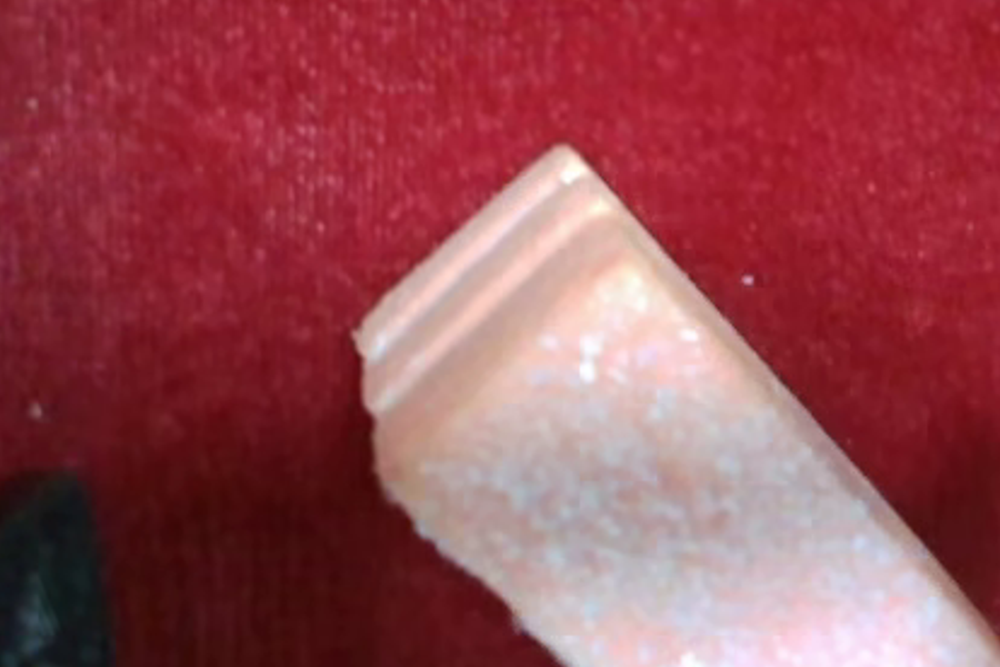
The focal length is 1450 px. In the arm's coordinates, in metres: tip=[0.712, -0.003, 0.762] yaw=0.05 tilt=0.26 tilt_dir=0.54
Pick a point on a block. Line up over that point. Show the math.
Block: pixel (612, 450)
Spot straight below the gripper: (709, 516)
Error right in the image ≈ -0.009 m
Error up in the image ≈ 0.008 m
Image right, in the arm's axes = (cos(yaw), sin(yaw)) = (cos(0.05), sin(0.05)) = (0.999, 0.050)
Image up, in the arm's axes = (-sin(yaw), cos(yaw)) = (-0.050, 0.999)
Move = error right × image right + error up × image up = -0.009 × (0.999, 0.050) + 0.008 × (-0.050, 0.999) = (-0.009, 0.008) m
Goal = tip + move = (0.712, -0.003) + (-0.009, 0.008) = (0.703, 0.005) m
Distance to move = √((-0.009)² + 0.008²) = 0.012 m
Lined up before moving (within 0.02 m)? 0.012 < 0.02, so yes
